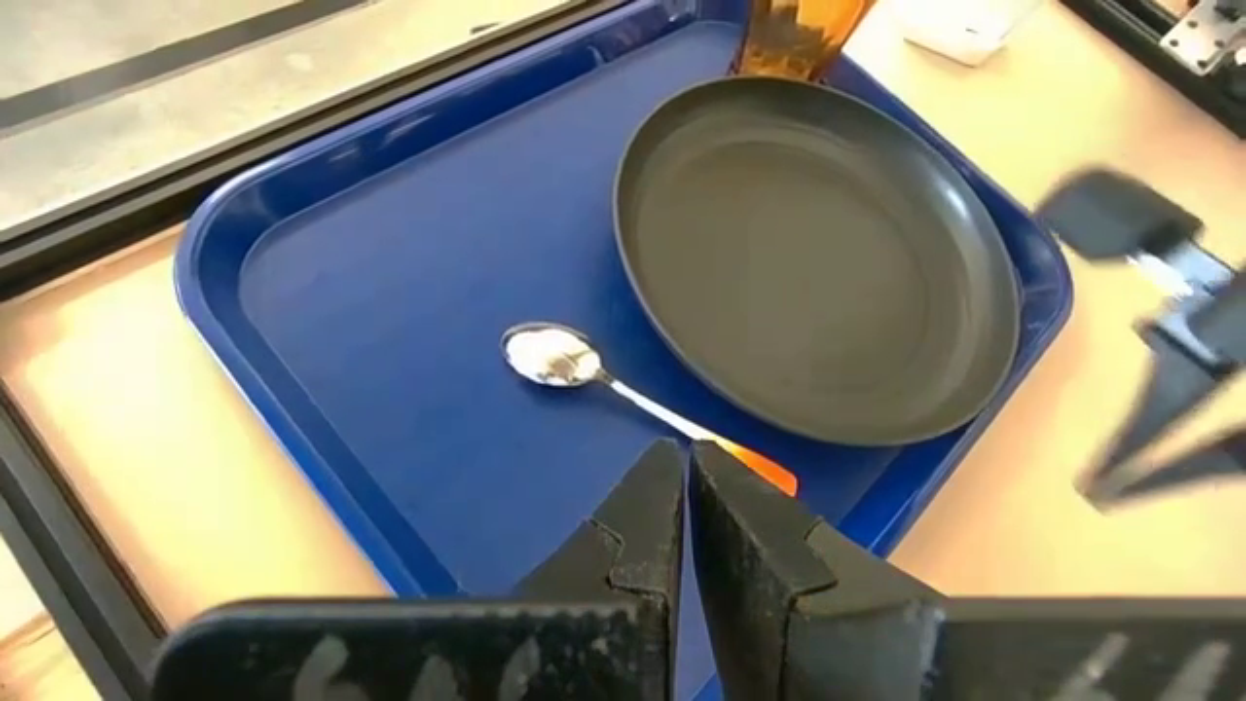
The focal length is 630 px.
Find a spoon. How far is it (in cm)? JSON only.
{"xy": [555, 361], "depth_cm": 32.7}
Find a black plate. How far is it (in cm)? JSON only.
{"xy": [818, 263], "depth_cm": 37.9}
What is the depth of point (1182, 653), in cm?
3.6
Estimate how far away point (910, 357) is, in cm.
36.0
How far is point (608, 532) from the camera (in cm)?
7.1
